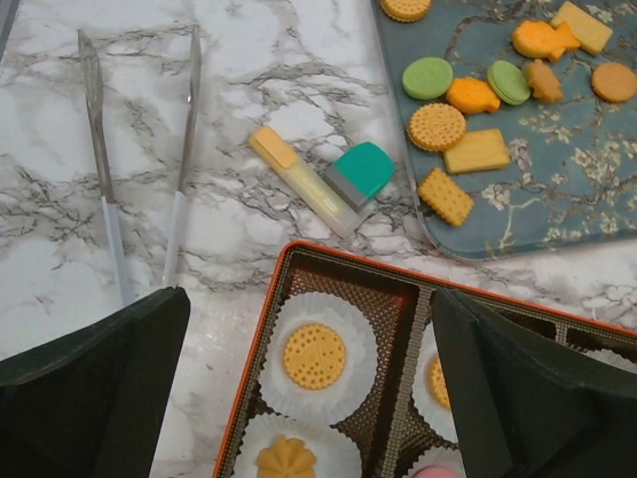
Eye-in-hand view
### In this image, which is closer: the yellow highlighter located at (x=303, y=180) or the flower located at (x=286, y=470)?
The flower.

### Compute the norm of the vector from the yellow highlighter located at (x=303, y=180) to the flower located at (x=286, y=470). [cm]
Around 21.9 cm.

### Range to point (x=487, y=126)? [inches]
Around 15.9 in.

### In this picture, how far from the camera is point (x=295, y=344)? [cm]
Around 33.4 cm.

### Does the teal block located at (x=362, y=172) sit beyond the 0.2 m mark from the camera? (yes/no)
Yes.

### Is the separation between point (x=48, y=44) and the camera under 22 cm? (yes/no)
No.

